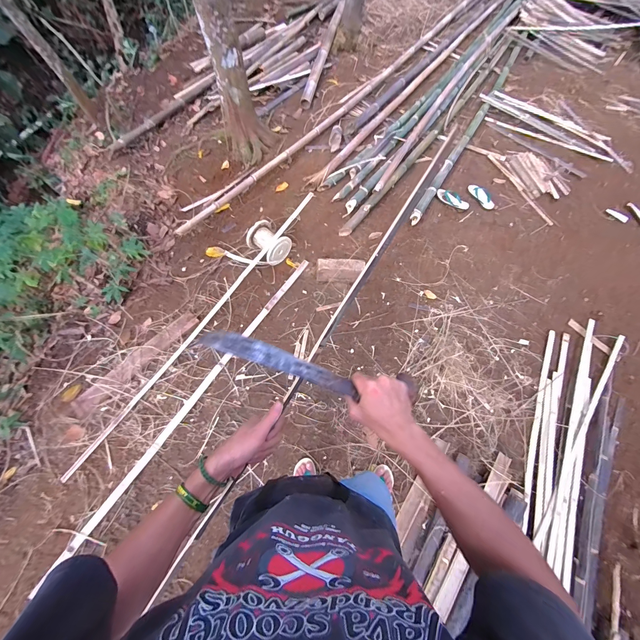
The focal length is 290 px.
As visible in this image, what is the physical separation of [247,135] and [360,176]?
846mm

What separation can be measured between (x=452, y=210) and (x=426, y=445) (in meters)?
2.012

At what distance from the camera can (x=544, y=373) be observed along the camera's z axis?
5.231 feet

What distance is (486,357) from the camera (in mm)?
1605

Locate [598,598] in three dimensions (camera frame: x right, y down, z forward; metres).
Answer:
(1.151, 1.149, 1.190)

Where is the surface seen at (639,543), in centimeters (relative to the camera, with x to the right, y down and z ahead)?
(142.7, 99.7, 128.6)

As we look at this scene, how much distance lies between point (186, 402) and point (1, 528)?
2.924ft

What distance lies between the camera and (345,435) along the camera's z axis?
4.715 ft

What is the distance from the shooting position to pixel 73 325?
1.661 m

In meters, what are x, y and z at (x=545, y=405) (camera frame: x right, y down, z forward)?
(1.189, 0.451, 1.520)

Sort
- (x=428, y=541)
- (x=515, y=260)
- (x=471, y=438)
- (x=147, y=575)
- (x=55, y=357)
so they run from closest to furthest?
(x=147, y=575), (x=428, y=541), (x=471, y=438), (x=55, y=357), (x=515, y=260)

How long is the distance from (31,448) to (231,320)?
43.46 inches

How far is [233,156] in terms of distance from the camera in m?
2.137

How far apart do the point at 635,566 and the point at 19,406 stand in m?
2.974

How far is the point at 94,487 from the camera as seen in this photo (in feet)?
4.240

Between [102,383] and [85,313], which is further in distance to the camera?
[85,313]

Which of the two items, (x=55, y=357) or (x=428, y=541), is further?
(x=55, y=357)

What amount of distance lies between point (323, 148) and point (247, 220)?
0.848 meters

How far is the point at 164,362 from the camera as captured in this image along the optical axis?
152.3 centimetres

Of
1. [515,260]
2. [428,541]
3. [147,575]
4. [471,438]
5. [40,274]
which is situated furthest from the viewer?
[40,274]

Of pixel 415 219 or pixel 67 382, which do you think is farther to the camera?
pixel 415 219

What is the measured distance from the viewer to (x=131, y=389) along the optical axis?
146.3 cm

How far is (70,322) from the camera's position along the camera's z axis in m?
1.671
